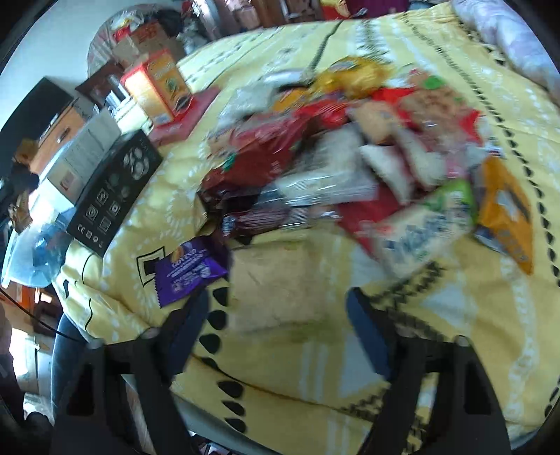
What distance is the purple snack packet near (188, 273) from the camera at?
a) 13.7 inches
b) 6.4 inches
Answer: b
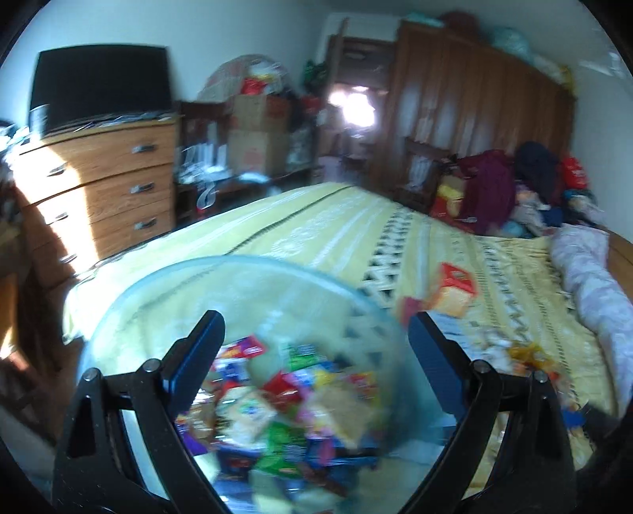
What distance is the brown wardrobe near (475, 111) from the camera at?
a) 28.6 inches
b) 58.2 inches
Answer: b
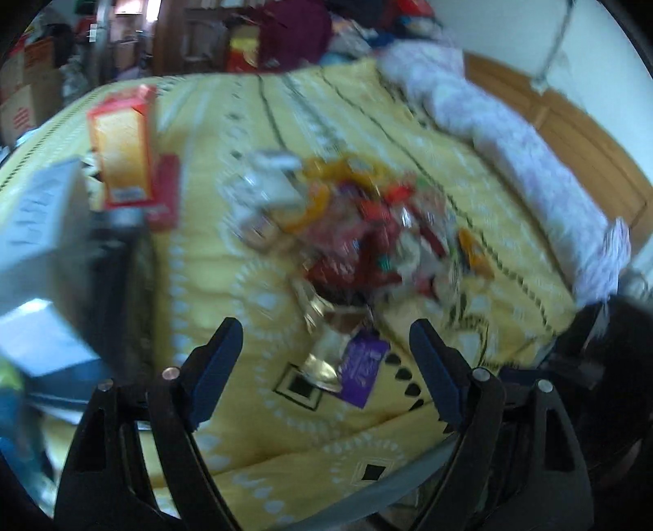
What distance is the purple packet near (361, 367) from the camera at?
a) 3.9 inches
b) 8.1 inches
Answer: b
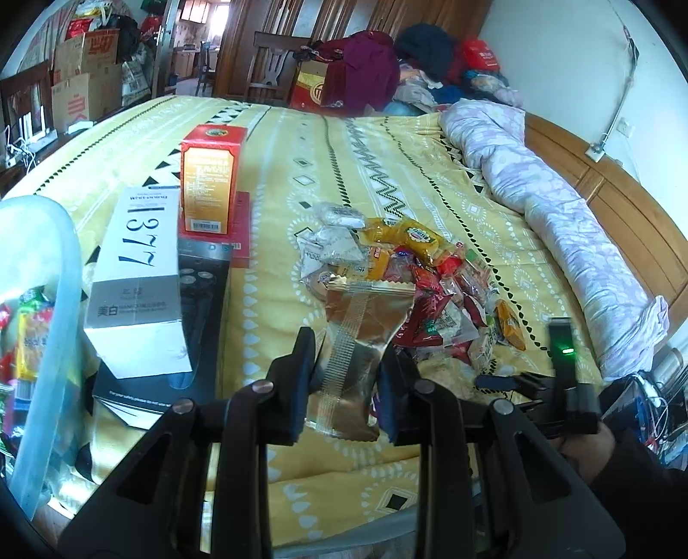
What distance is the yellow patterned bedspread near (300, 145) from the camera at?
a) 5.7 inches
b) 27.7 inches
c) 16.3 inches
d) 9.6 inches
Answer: b
